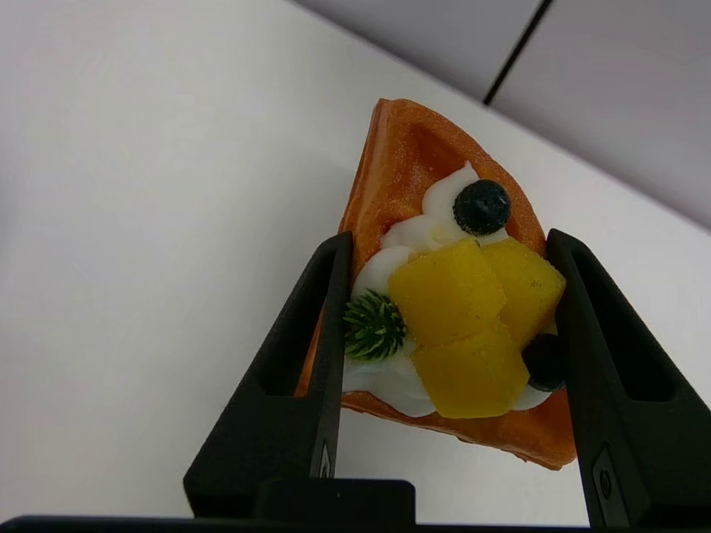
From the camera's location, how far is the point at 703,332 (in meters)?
0.27

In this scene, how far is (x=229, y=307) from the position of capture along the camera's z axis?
0.26 m

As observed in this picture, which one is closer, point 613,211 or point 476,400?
point 476,400

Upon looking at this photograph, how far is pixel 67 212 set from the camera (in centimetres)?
26.8

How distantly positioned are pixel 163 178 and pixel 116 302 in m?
0.07

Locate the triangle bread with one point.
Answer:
(438, 297)

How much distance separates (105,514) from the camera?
9.57 inches

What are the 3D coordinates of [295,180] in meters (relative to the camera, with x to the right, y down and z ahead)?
(-0.033, -0.049, 0.275)

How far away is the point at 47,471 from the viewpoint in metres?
0.25

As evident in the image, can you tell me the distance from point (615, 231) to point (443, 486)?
17.9 cm

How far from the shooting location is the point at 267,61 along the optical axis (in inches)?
11.30

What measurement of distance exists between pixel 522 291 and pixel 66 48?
293 millimetres

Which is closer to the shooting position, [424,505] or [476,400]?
[476,400]

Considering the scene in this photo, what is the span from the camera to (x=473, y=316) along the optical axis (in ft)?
0.34

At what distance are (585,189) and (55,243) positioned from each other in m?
0.30

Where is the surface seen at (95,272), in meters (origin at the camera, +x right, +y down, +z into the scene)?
(-0.134, 0.003, 0.263)

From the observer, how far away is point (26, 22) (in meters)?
0.28
